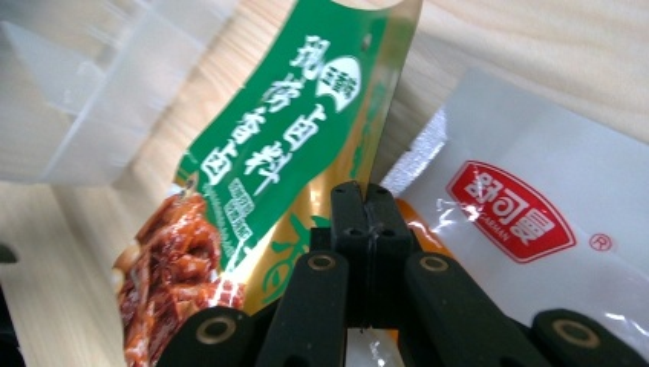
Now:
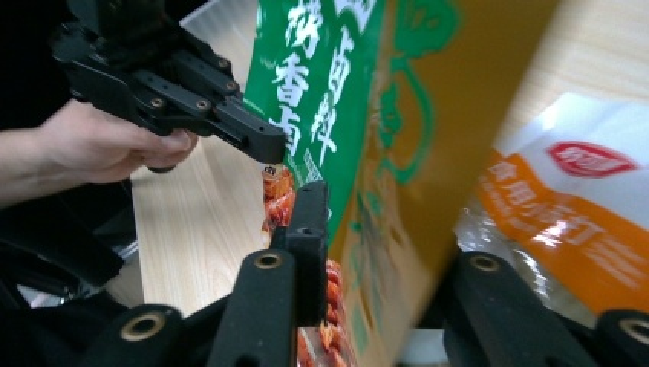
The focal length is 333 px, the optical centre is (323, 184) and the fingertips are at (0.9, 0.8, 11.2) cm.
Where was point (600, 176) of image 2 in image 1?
[522, 260]
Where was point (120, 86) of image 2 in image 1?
out of view
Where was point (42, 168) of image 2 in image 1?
out of view
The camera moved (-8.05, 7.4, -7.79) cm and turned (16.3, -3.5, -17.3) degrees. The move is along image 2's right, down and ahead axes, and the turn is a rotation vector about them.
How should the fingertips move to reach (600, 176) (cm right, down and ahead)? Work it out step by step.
Match in image 1: (522, 260)
Lens distortion: small
Without the rotation = (522, 260) rotated by (-16.3, 3.5, 17.3) degrees = (529, 448)
Disparity in y = 448 - 176 = 272 px
Pixels from centre = 448 - 184 = 264 px
Depth = (focal length · move down - pixels from centre · move ahead) / disparity = (333 · 7.4 - 264 · (-7.79)) / 272 = (2464.2 - (-2056.56)) / 272 = 4520.76 / 272 = 16.6 cm
Right of the camera ≈ 14.0 cm
Down from the camera ≈ -0.4 cm
Offset = (right, down, depth) - fingertips = (14.0, -0.4, 16.6) - (0.9, 0.8, 11.2) = (13.1, -1.2, 5.4) cm
Between the fingers? no
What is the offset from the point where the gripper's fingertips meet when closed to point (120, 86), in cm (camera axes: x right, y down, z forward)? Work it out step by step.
Match in image 1: out of view, so can't triangulate
Estimated depth ≈ 17.5 cm
Right of the camera = (x - centre x) · depth / focal length = (120 - 323) · 17.5 / 333 = -10.7 cm
Down from the camera = (y - centre y) · depth / focal length = (86 - 184) · 17.5 / 333 = -5.2 cm
Offset = (right, down, depth) - fingertips = (-10.7, -5.2, 17.5) - (0.9, 0.8, 11.2) = (-11.6, -6.0, 6.3) cm
Between the fingers? no
